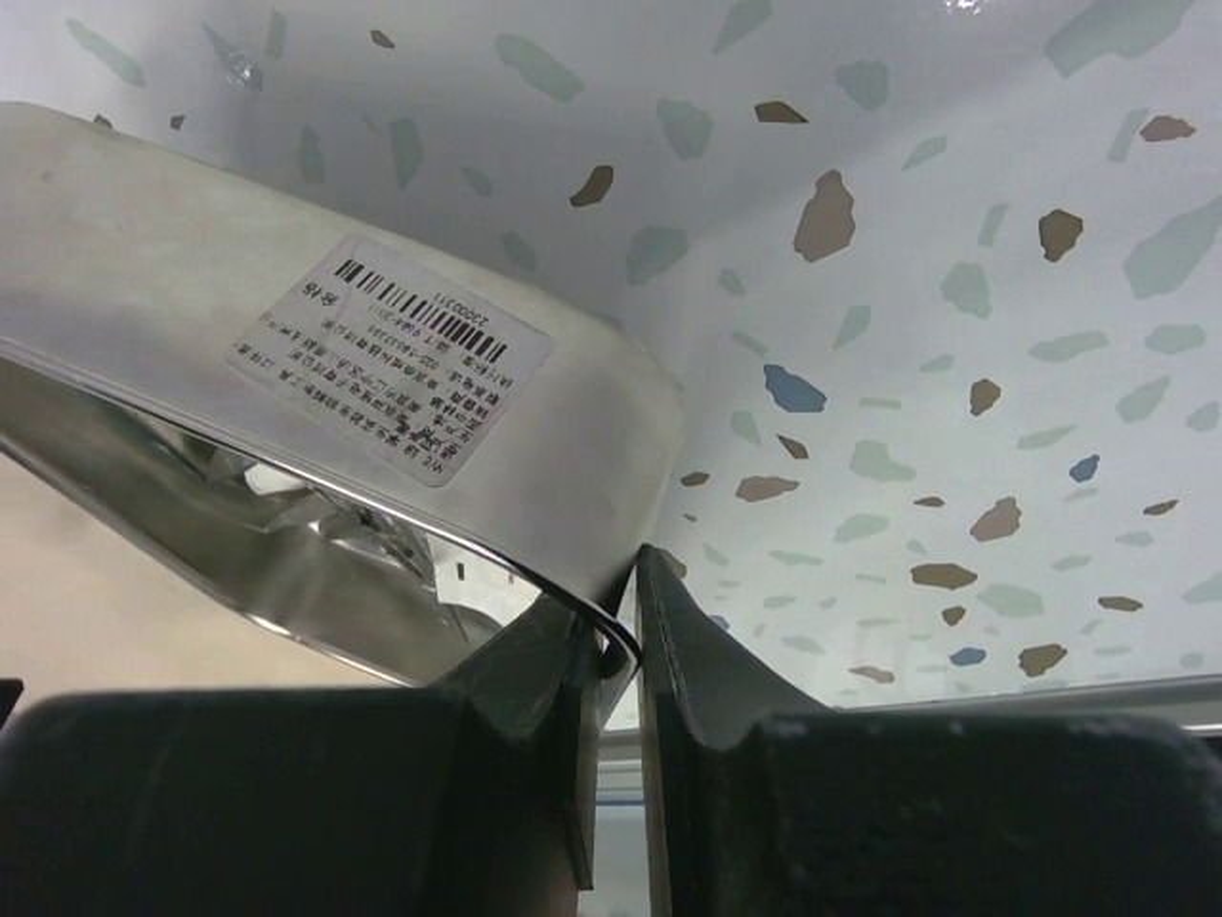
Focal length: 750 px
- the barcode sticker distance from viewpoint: 13 cm
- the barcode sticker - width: 4 cm
